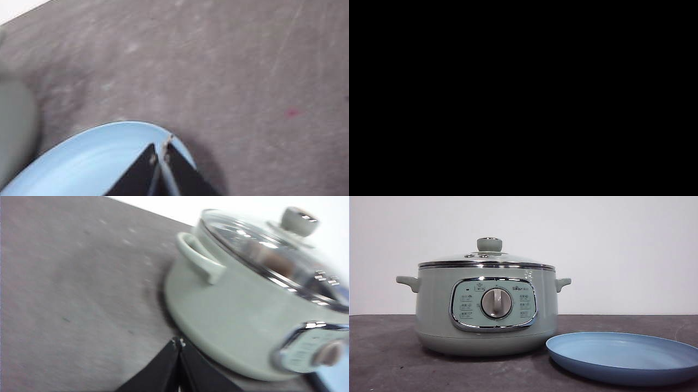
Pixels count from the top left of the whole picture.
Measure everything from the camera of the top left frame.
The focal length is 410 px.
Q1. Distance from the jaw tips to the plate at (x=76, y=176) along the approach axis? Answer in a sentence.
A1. That'd be 6.9 inches.

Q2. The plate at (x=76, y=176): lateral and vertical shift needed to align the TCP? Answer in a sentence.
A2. Go 2.8 inches to the left and 5.2 inches down.

